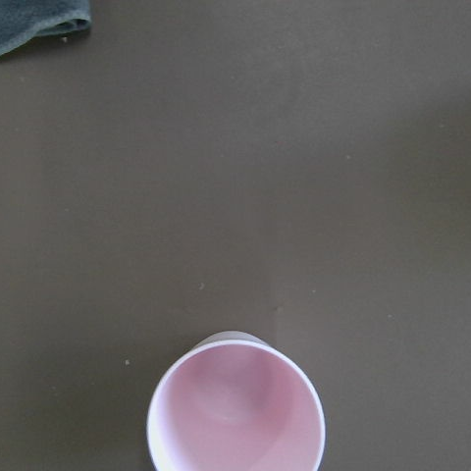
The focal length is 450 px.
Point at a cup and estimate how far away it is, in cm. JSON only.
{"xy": [234, 407], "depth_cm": 27.6}
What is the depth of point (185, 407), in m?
0.264
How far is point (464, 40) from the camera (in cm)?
27.8
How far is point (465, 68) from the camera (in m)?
0.277
